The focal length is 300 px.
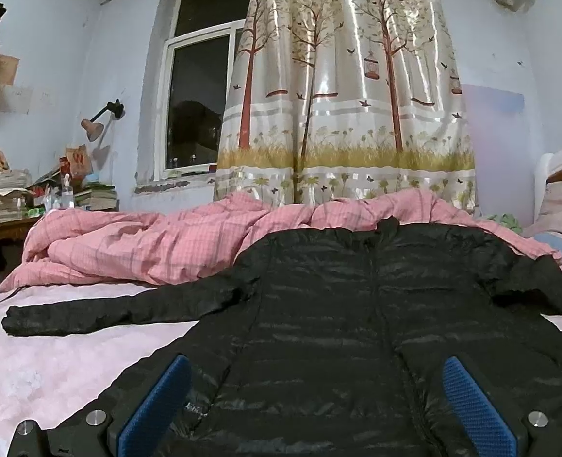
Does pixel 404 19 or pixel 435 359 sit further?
pixel 404 19

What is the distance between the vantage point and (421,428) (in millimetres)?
158

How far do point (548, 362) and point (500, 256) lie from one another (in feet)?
1.215

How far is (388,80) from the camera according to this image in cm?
120.0

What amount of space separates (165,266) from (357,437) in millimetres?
602

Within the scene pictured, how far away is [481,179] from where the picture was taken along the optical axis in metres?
1.205

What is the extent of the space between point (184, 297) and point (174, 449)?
367 mm

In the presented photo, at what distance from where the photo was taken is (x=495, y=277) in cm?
46.0

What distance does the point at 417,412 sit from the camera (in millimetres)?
181

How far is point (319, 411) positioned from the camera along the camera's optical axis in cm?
19.4

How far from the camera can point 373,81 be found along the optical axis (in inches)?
45.47

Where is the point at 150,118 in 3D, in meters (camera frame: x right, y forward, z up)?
(-0.832, 1.680, 0.710)

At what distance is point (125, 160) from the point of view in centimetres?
161.9

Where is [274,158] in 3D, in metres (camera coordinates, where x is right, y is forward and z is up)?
(-0.030, 1.260, 0.300)

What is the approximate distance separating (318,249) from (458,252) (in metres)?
0.299

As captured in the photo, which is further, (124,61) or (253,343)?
(124,61)

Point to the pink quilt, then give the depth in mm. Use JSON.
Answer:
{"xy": [147, 245], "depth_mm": 671}

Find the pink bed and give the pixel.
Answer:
(1, 380)

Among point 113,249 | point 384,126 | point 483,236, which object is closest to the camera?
point 483,236
